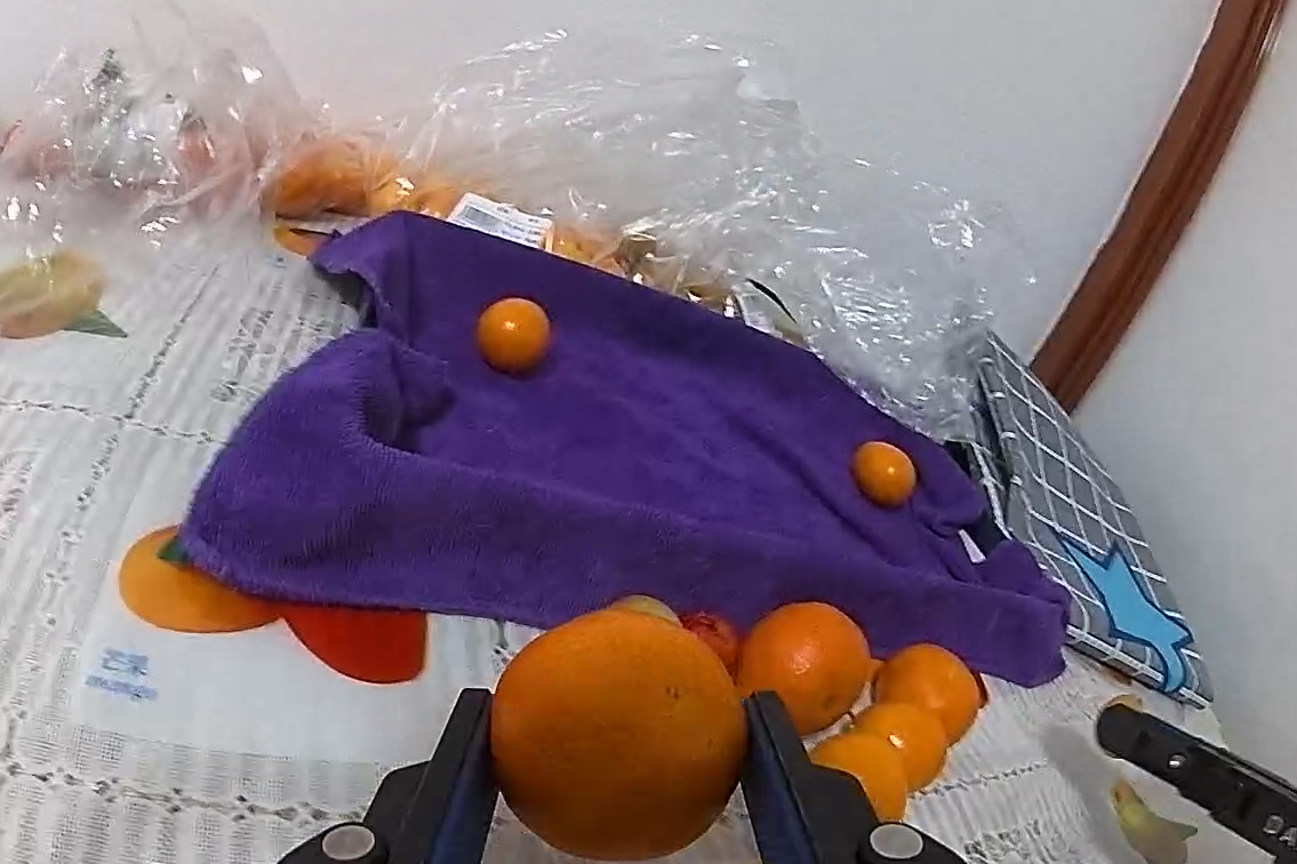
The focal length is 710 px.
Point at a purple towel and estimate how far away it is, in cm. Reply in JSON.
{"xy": [672, 455], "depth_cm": 30.2}
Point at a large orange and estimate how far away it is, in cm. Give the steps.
Pixel: (615, 713)
Endpoints: (490, 735), (745, 735)
Size in the image = 745 - 490 = 255 px
Actual size ~ 4.0 cm
Depth = focal length * actual size / size in the image = 710 * 4.0 / 255 = 11.1 cm
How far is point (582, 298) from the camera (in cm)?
35.3
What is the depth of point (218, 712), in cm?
13.2
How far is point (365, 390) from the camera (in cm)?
18.5
